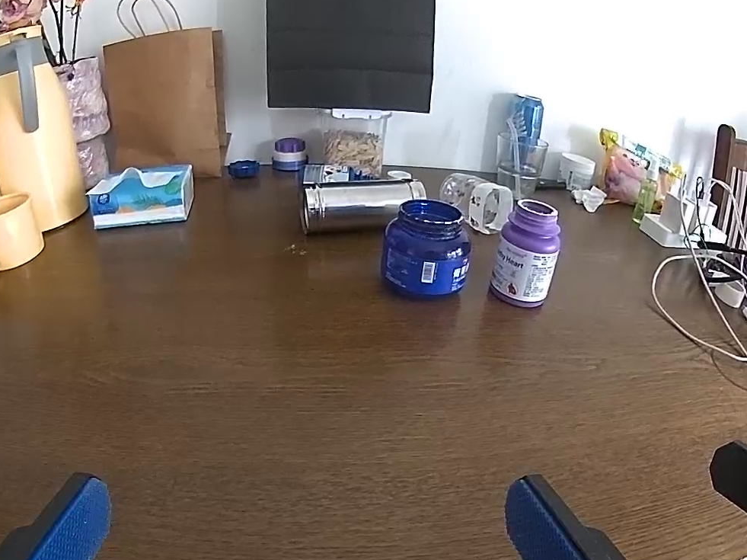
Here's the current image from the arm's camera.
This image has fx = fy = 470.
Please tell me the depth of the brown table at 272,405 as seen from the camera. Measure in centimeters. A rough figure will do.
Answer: Close to 34 cm.
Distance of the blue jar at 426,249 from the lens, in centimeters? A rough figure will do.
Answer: Approximately 41 cm.
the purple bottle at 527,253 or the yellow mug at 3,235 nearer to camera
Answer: The purple bottle is closest.
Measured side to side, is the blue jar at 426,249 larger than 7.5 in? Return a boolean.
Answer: false
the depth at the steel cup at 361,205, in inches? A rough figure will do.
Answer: The camera is 21 in from the steel cup at 361,205.
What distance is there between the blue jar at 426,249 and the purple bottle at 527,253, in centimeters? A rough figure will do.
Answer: Around 10 cm, point to point.
